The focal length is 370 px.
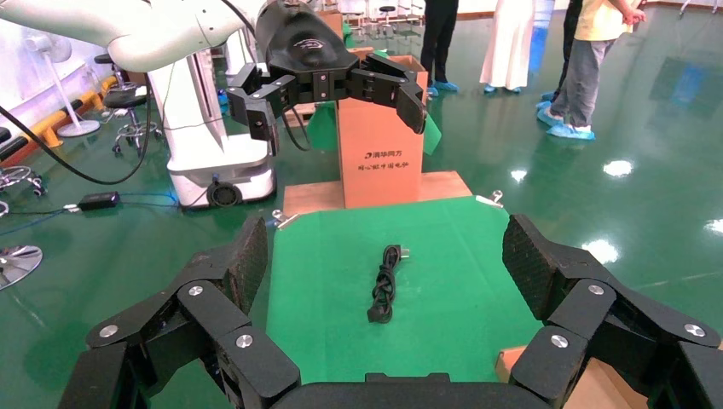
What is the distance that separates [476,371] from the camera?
0.599m

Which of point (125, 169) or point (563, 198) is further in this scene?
point (125, 169)

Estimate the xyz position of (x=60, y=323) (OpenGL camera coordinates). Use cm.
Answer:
(-133.2, -50.6, -161.8)

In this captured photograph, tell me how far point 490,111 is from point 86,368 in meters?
3.479

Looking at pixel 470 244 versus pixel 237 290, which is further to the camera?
pixel 470 244

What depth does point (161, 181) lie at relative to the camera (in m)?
2.631

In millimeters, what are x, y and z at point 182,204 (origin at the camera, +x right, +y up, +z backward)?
(-1130, 22, -2302)

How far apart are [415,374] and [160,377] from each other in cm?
56.7

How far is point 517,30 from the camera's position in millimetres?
3311

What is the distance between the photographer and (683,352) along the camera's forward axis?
80mm

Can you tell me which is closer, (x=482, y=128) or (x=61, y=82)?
(x=482, y=128)

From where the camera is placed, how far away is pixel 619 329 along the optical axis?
0.093 meters

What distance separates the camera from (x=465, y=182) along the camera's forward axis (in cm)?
228.3

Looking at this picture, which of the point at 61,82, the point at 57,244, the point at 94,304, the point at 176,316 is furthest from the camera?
the point at 61,82

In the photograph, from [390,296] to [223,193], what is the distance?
5.943 feet

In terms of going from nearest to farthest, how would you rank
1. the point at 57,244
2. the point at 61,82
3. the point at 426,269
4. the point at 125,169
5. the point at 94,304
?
the point at 426,269 → the point at 94,304 → the point at 57,244 → the point at 125,169 → the point at 61,82

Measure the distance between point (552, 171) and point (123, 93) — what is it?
3.337 meters

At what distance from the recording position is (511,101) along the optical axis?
3401 millimetres

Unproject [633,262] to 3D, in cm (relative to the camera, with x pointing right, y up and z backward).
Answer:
(122.6, -24.4, -167.8)

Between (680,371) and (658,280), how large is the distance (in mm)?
1944

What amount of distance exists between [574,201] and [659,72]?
3.056m

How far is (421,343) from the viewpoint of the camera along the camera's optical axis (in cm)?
64.4

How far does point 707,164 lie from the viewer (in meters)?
2.391
